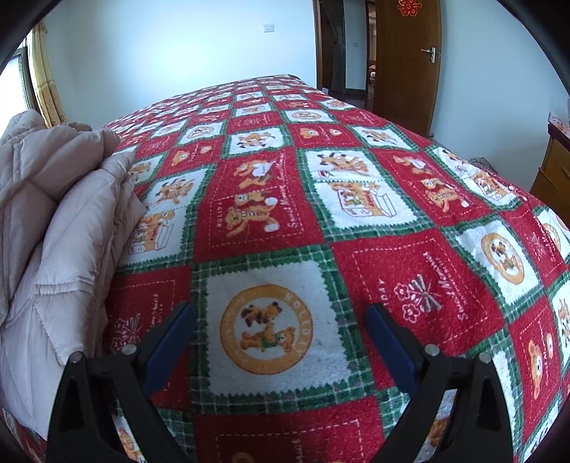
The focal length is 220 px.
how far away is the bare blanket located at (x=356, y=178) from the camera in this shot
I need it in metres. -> Around 0.193m.
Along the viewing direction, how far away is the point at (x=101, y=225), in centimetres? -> The camera is 11.1cm from the point at (x=101, y=225).
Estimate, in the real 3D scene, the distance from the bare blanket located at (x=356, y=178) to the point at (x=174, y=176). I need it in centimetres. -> Around 20.2cm.
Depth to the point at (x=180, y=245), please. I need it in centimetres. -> I'd say 15.3cm.
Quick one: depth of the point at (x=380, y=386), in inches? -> Approximately 3.2in.
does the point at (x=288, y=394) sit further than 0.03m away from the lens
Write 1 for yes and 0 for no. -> 1
